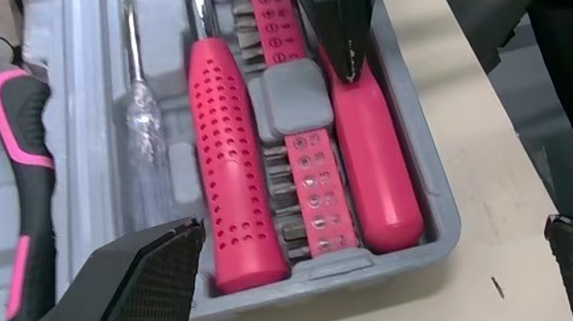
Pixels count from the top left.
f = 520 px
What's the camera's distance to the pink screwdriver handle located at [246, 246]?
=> roughly 16.7 centimeters
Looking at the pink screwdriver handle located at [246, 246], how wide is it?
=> roughly 2.0 centimeters
